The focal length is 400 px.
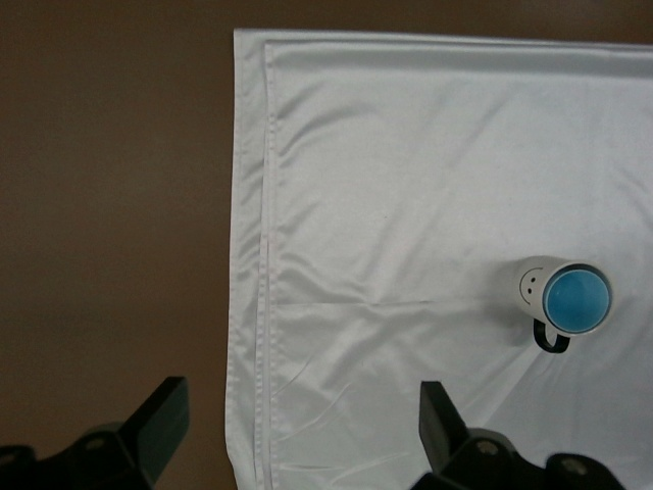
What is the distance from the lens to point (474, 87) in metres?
0.534

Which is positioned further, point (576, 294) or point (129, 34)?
point (129, 34)

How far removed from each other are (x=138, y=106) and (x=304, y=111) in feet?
0.752

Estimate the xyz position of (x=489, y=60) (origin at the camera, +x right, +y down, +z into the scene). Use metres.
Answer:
(0.215, -0.254, 0.528)

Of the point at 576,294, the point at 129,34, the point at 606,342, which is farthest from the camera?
the point at 606,342

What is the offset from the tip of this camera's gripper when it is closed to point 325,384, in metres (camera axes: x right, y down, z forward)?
(0.005, 0.133, 0.408)

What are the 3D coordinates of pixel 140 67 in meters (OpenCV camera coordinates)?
(-0.258, -0.248, 0.535)

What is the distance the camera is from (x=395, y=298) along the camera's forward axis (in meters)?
0.562

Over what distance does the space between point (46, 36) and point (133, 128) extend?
16.4 centimetres

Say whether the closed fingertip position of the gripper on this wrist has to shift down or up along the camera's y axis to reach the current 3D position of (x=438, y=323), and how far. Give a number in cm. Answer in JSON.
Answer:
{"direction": "down", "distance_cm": 4.3}

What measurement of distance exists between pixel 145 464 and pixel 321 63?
51.9 centimetres

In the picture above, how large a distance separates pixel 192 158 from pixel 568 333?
0.538 m

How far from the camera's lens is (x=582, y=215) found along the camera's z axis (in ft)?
1.806

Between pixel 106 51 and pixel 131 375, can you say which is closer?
pixel 106 51

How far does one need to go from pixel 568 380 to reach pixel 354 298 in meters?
0.337

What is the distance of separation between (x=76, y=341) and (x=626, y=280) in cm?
79.8

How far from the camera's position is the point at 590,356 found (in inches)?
22.42

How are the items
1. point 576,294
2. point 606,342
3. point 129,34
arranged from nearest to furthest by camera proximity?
point 576,294, point 129,34, point 606,342

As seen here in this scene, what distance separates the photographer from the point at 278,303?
0.562 meters

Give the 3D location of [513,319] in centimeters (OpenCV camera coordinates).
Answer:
(26.4, 10.0, 56.5)

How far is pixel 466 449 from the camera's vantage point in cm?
10.5

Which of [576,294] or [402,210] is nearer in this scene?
[576,294]

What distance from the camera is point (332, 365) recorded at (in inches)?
22.45

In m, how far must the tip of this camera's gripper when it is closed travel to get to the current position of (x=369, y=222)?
0.406

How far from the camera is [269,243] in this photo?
55.4 cm

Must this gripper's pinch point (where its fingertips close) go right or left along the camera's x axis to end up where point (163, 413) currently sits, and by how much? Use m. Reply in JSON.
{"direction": "left", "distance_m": 0.044}

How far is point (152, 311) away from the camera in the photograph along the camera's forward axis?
56.6 cm
